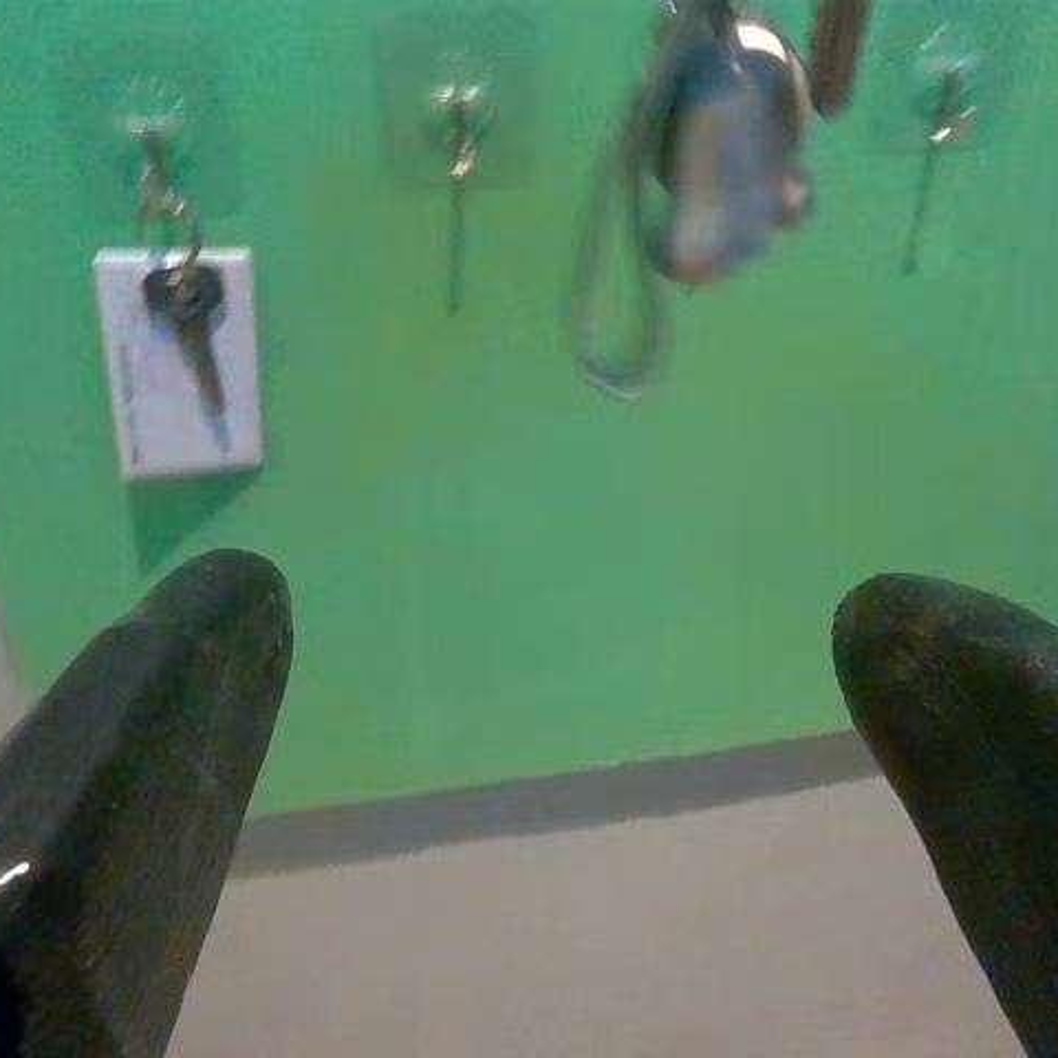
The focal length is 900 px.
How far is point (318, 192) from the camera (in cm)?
31.7
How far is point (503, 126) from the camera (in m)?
0.318
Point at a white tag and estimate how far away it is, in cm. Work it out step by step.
Location: (184, 360)
Edges: (106, 365), (256, 357)
Size in pixels = √((256 - 106)² + (365 - 357)²) = 150 px
Actual size ≈ 5.3 cm
Depth = focal length × actual size / size in pixels = 900 × 5.3 / 150 = 31.8 cm
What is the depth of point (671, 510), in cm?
41.5
